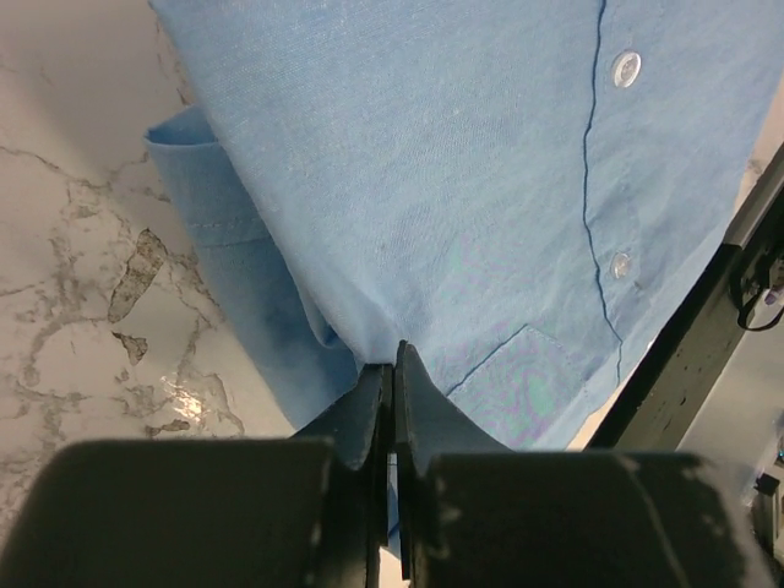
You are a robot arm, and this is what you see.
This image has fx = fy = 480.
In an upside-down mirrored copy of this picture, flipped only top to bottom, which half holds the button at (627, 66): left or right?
Right
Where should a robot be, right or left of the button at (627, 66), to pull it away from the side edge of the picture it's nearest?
Left
